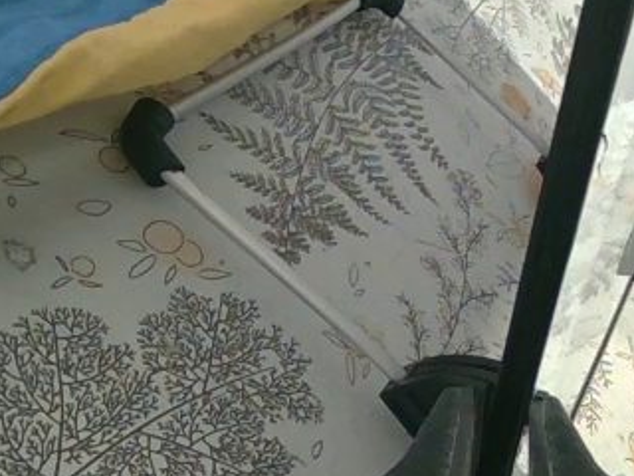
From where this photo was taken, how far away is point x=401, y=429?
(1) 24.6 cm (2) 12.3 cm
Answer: 1
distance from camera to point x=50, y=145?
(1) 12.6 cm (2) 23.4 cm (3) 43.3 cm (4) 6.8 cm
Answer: 2
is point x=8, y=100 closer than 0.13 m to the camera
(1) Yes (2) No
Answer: 2
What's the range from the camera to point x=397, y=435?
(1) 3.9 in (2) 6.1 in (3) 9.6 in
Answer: 3
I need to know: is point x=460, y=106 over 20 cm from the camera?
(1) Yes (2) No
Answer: 1
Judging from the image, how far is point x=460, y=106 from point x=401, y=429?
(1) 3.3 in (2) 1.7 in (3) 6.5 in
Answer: 3
